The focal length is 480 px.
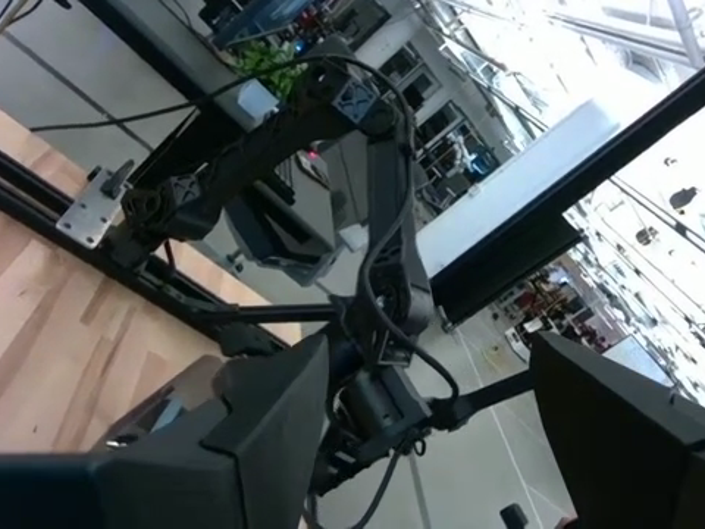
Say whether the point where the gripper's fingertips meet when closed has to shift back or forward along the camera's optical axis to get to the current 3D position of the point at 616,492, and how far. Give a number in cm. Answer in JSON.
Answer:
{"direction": "back", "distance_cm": 3.8}

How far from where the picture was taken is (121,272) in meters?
0.657

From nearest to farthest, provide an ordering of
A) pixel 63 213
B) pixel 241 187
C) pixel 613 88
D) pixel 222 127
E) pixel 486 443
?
pixel 241 187 → pixel 63 213 → pixel 222 127 → pixel 486 443 → pixel 613 88

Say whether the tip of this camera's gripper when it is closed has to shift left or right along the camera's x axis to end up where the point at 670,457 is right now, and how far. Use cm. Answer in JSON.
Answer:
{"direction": "right", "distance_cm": 2.3}

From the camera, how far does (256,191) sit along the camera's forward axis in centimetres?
110.6

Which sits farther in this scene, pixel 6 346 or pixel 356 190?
pixel 356 190

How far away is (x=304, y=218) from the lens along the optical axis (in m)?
1.181

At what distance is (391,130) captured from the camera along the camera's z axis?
0.474 meters

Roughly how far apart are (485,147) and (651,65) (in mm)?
1579

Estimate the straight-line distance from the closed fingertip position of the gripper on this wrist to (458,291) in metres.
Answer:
0.634

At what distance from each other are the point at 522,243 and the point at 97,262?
59.6cm

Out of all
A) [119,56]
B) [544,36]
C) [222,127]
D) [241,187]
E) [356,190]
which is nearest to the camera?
[241,187]

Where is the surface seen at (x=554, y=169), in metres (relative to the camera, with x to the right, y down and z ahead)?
(1.656, -0.776, 3.780)

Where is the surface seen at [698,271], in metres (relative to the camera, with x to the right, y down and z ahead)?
(3.200, 0.060, 4.135)

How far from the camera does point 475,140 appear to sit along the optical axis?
15.610ft

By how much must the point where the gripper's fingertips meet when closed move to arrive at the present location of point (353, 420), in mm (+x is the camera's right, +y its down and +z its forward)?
(-17, 123, 327)

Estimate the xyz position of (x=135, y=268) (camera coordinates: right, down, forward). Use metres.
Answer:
(-0.290, 0.005, 0.663)

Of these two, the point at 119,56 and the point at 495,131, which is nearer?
the point at 119,56

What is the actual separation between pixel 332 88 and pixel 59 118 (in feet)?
7.648

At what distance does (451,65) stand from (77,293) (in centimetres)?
490.4

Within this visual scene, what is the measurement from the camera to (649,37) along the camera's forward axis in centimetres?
368.8

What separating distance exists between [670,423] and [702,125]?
4928 millimetres

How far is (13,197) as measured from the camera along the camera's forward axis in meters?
0.594

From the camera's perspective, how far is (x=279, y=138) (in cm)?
54.4

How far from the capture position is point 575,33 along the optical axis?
172.29 inches

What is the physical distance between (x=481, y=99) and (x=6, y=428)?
199.04 inches

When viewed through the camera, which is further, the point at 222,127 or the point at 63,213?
the point at 222,127
